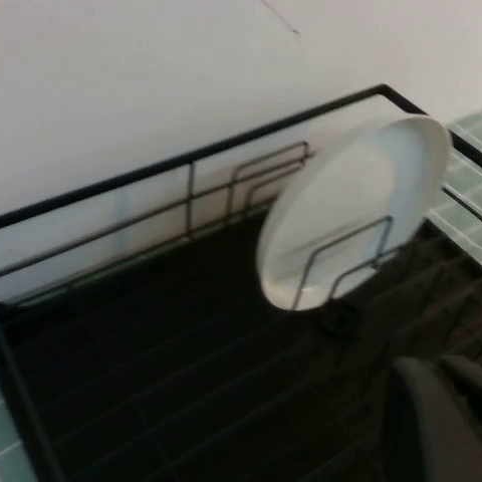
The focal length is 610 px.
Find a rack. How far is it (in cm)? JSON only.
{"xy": [151, 367], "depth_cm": 50.2}
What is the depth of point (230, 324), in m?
0.53
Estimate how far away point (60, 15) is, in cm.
36.7
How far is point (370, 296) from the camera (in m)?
0.56
